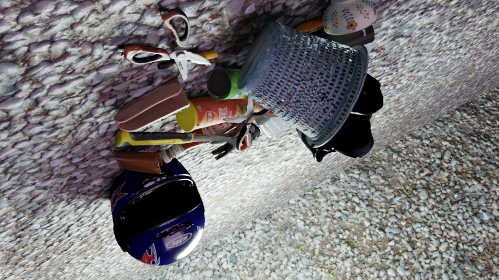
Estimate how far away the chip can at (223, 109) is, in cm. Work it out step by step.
Edge pixels: (178, 124), (257, 103)
Real size across the line of sight ≈ 18.7 cm
Size in pixels = sqrt((257 - 178)^2 + (124 - 103)^2) = 82 px
Focal length ≈ 520 px
Depth = focal length * real size / size in pixels = 520 * 18.7 / 82 = 118.6 cm
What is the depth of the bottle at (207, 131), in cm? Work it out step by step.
Edge pixels: (160, 156), (236, 124)
Real size across the line of sight ≈ 20.5 cm
Size in pixels = sqrt((236 - 160)^2 + (156 - 124)^2) = 82 px
Depth = focal length * real size / size in pixels = 520 * 20.5 / 82 = 130.0 cm
